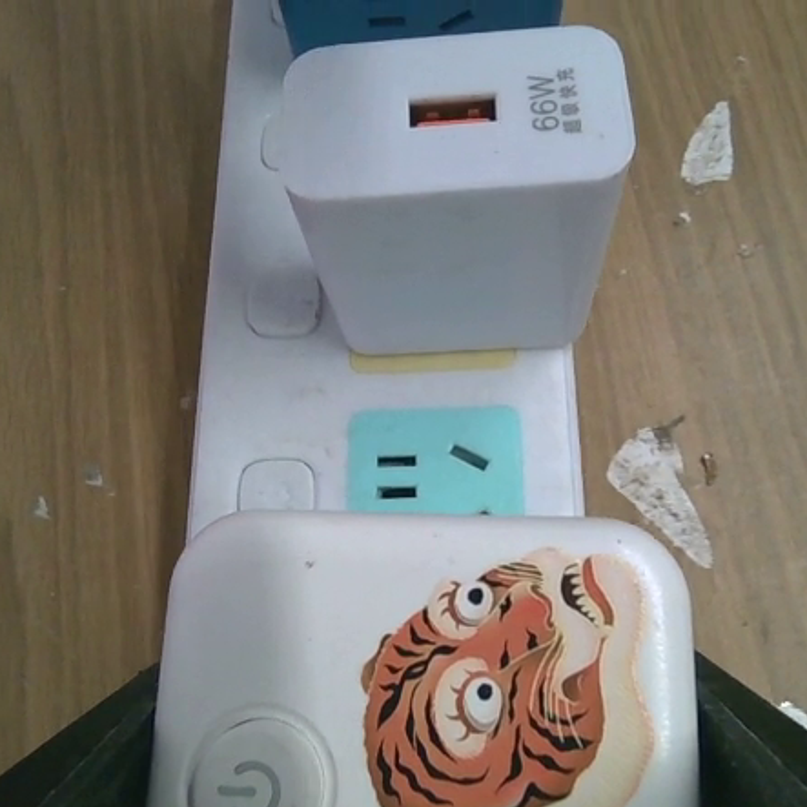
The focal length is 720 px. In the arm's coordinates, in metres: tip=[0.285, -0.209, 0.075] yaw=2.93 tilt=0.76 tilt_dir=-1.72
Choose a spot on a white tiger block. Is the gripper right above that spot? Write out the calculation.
White tiger block: at (398, 693)
Going straight down, the gripper lands at: (423, 701)
Error right in the picture ≈ -0.001 m
Error up in the picture ≈ 0.002 m
Picture right, in the arm's axes = (cos(yaw), sin(yaw)) = (cos(2.93), sin(2.93)) = (-0.978, 0.210)
Picture up, in the arm's axes = (-sin(yaw), cos(yaw)) = (-0.210, -0.978)
Move = error right · picture right + error up · picture up = -0.001 · (-0.978, 0.210) + 0.002 · (-0.210, -0.978) = (0.001, -0.002) m
New position = tip + move = (0.285, -0.209) + (0.001, -0.002) = (0.286, -0.211) m
Length of the move = √(0.001² + (-0.002)²) = 0.002 m
Lined up (within 0.02 m)? 0.002 < 0.02, so yes
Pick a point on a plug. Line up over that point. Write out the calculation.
Plug: at (454, 164)
Going straight down, the gripper lands at: (423, 701)
Error right in the picture ≈ 0.006 m
Error up in the picture ≈ 0.071 m
Picture right, in the arm's axes = (cos(yaw), sin(yaw)) = (cos(2.93), sin(2.93)) = (-0.978, 0.210)
Picture up, in the arm's axes = (-sin(yaw), cos(yaw)) = (-0.210, -0.978)
Move = error right · picture right + error up · picture up = 0.006 · (-0.978, 0.210) + 0.071 · (-0.210, -0.978) = (-0.021, -0.068) m
New position = tip + move = (0.285, -0.209) + (-0.021, -0.068) = (0.264, -0.277) m
Length of the move = √((-0.021)² + (-0.068)²) = 0.071 m
Lined up before the move (within 0.02 m)? 0.071 ≥ 0.02, so no
